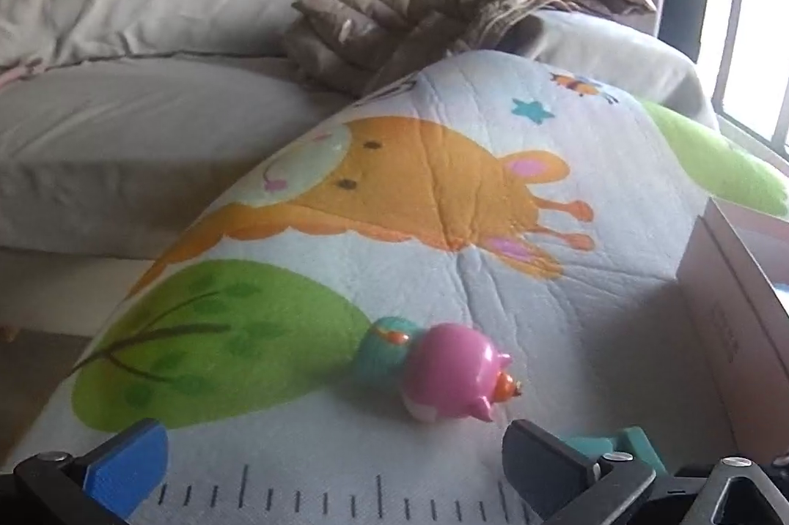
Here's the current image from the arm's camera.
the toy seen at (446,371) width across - 4.2 centimeters
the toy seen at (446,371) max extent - 7.1 centimeters
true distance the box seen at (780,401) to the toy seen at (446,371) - 16.3 centimeters
